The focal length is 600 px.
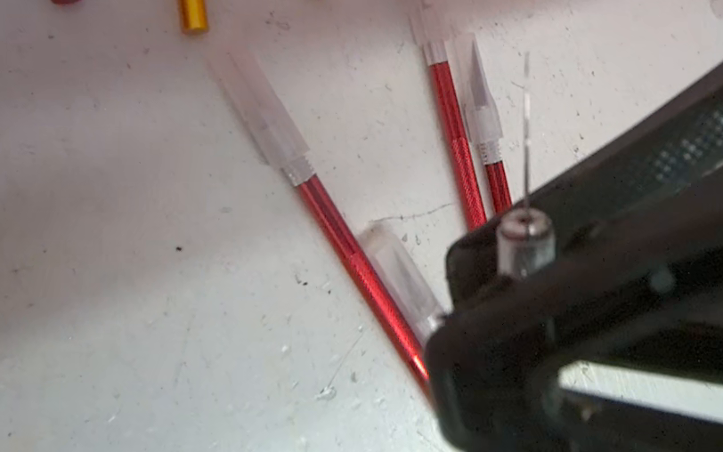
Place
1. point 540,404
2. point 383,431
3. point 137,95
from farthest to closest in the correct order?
point 383,431 → point 137,95 → point 540,404

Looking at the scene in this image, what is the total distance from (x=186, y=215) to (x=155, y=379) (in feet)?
0.139

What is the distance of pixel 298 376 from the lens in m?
0.208

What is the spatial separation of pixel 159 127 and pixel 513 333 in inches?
5.73

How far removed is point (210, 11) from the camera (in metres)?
0.199

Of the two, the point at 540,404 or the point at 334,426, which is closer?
the point at 540,404

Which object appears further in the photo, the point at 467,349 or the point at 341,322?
the point at 341,322

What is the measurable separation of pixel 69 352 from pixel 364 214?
0.280ft

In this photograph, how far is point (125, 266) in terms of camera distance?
0.194 m

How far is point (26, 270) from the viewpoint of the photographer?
18.7 centimetres

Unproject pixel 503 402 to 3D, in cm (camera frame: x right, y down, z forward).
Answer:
(2.0, 2.2, 8.4)

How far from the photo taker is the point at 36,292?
0.616 ft

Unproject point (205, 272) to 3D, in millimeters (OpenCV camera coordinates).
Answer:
(-43, 11, 200)

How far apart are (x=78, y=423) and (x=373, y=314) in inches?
3.20

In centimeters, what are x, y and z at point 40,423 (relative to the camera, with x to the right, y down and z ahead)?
(-7.7, 4.4, 18.9)

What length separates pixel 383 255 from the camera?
21.6 centimetres

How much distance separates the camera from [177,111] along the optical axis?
197 millimetres

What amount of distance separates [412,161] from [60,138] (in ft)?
0.338

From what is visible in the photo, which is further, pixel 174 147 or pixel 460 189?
pixel 460 189

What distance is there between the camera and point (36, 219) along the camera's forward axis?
0.187 meters

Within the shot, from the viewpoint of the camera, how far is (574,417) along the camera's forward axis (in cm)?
7.9

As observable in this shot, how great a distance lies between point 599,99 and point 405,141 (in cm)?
9.5

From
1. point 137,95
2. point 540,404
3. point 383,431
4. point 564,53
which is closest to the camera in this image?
point 540,404
